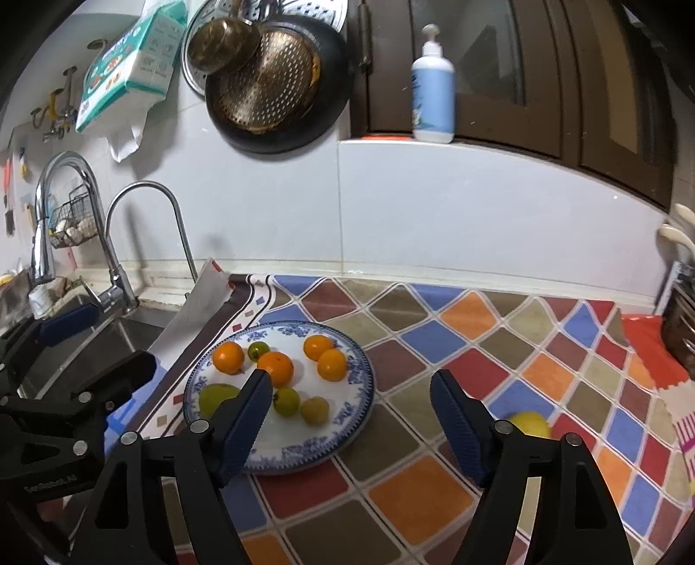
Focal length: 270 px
Which object lies further away from the lens, the spot at pixel column 439, row 283 or the spot at pixel column 497, row 205? Use a full sentence. -> Seen from the camera, of the spot at pixel column 439, row 283 and the spot at pixel column 497, row 205 the further one is the spot at pixel column 439, row 283.
Quick one: depth of the spot at pixel column 291, row 124, in millimeters? Use a full sentence. -> The distance between the lens and the spot at pixel column 291, row 124 is 284 millimeters.
What depth would a depth sensor at the camera report for the spot at pixel column 464, row 146, in millimeters? Use a full sentence. -> The spot at pixel column 464, row 146 is at a depth of 300 millimeters.
Please estimate how far the spot at pixel column 291, row 124 lies from the spot at pixel column 497, row 205. I need it in millimeters. Use a full sentence. -> Taking depth into account, the spot at pixel column 291, row 124 and the spot at pixel column 497, row 205 are 302 millimeters apart.
What depth would a depth sensor at the camera report for the spot at pixel column 395, row 87, in millimeters? Use a full sentence. -> Measured from the camera, the spot at pixel column 395, row 87 is 315 millimeters away.
Please verify whether the lens is less than 300 millimeters from the spot at pixel column 412, row 503. -> Yes.
Guess how far the spot at pixel column 359, row 387 is from the lens. I need it in millimeters. Use a full sentence. -> The spot at pixel column 359, row 387 sits 271 millimeters from the camera.
How far is the spot at pixel column 464, row 146 located from the spot at pixel column 359, row 387, in millimeters? Use a full sentence. -> The spot at pixel column 359, row 387 lies at a distance from the spot at pixel column 464, row 146 of about 338 millimeters.
